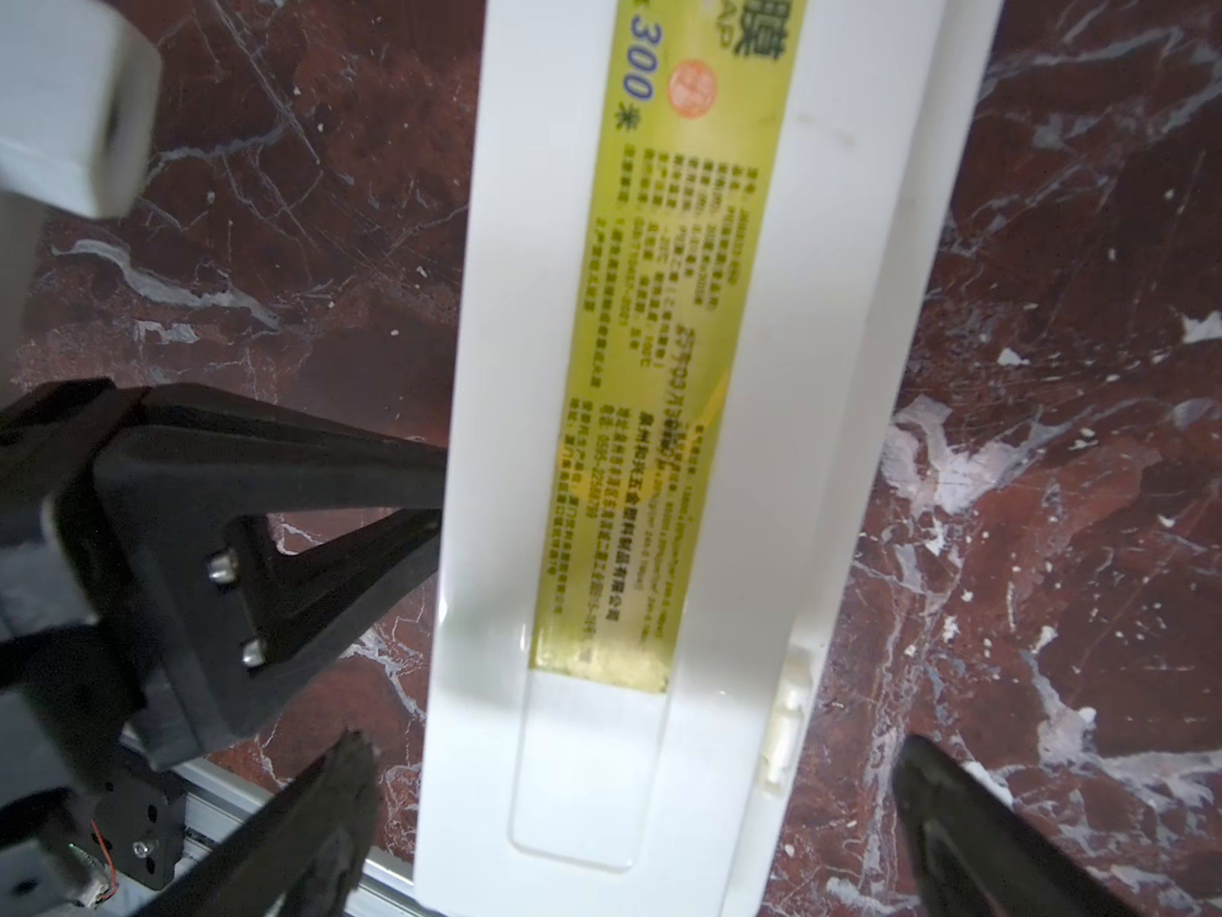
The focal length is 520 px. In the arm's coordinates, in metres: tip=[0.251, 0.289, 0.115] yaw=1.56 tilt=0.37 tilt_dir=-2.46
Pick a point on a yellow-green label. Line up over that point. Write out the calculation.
Yellow-green label: pixel (700, 55)
Going straight down, the gripper lands at: (645, 725)
Gap right in the image ≈ 0.007 m
Gap up in the image ≈ 0.111 m
Image right, in the arm's axes = (cos(yaw), sin(yaw)) = (cos(1.56), sin(1.56)) = (0.011, 1.000)
Image up, in the arm's axes = (-sin(yaw), cos(yaw)) = (-1.000, 0.011)
Move = gap right × image right + gap up × image up = 0.007 × (0.011, 1.000) + 0.111 × (-1.000, 0.011) = (-0.111, 0.008) m
Goal = tip + move = (0.251, 0.289) + (-0.111, 0.008) = (0.140, 0.297) m
Distance to move = √((-0.111)² + 0.008²) = 0.111 m
Already lined up (within 0.02 m)? 0.111 ≥ 0.02, so no
